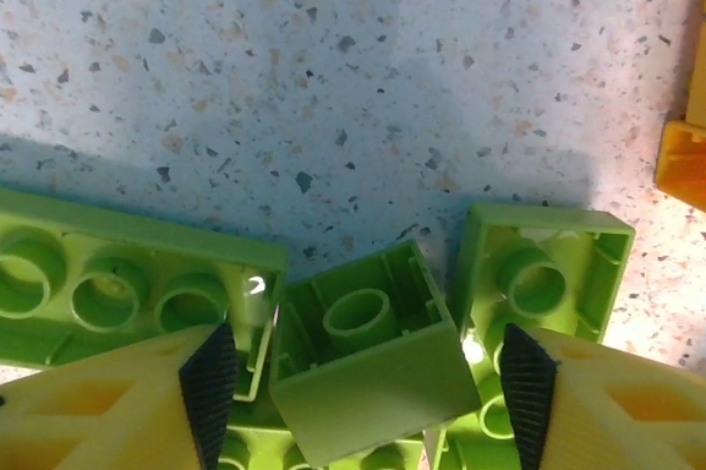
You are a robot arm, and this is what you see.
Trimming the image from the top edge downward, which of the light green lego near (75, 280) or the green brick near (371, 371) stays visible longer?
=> the green brick
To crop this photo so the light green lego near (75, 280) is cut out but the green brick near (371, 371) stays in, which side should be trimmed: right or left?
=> left
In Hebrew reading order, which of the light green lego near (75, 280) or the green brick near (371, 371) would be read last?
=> the light green lego
